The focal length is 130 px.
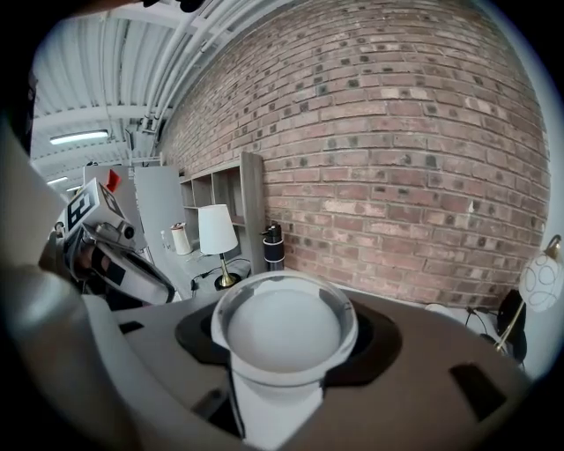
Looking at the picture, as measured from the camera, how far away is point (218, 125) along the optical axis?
0.763 metres

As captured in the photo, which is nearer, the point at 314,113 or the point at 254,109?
the point at 314,113

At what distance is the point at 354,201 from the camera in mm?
439

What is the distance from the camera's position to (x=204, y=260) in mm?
801

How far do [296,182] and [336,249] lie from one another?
327mm

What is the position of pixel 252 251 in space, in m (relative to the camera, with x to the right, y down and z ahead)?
(-0.158, 0.137, 0.645)

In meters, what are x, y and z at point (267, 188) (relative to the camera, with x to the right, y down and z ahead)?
(-0.084, -0.180, 0.651)

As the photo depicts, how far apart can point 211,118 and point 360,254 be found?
4.299 feet

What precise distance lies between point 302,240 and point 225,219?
0.349m

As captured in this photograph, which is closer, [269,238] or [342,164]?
[342,164]

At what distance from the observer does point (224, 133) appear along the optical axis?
0.749m

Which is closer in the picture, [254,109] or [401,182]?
[401,182]

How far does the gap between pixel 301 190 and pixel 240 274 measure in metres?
0.533

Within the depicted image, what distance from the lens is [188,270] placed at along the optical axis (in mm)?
676

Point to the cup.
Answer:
(285, 331)

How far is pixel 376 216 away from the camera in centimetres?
40.7

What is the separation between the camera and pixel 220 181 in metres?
0.706

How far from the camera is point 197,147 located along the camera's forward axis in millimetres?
996
